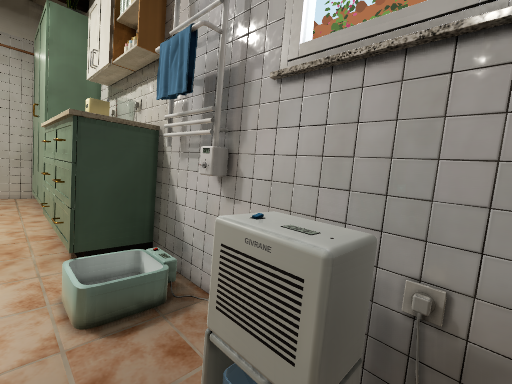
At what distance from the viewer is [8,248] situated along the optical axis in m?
1.579

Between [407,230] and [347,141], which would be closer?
[407,230]

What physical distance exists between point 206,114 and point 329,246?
1.043 metres

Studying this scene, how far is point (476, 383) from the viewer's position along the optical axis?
54.5 cm

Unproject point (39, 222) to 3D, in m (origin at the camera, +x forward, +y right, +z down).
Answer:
(2.213, -1.919, 0.270)

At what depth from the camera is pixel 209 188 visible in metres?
1.238

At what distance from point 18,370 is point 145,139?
3.927 feet

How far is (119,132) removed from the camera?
1.458 metres

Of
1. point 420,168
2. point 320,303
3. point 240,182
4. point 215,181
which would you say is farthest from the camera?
point 215,181

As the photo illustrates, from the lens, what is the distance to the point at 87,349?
817 millimetres

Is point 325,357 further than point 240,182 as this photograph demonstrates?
No

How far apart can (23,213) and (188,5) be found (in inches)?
100.11

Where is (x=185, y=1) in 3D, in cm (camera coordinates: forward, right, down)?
(140.1, -39.6, -106.9)

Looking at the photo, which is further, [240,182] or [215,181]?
[215,181]

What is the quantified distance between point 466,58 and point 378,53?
19.9 centimetres

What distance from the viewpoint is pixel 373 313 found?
27.36 inches

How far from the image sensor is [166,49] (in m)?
1.179

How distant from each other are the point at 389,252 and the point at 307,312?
0.382 m

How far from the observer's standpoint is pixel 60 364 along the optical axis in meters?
0.750

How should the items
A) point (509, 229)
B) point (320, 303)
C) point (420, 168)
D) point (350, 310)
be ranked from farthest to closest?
point (420, 168) > point (509, 229) > point (350, 310) > point (320, 303)

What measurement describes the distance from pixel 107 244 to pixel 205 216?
0.695 metres

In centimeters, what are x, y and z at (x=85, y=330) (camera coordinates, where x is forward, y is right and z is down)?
(90.5, -61.8, 50.2)

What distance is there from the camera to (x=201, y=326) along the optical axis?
38.87 inches
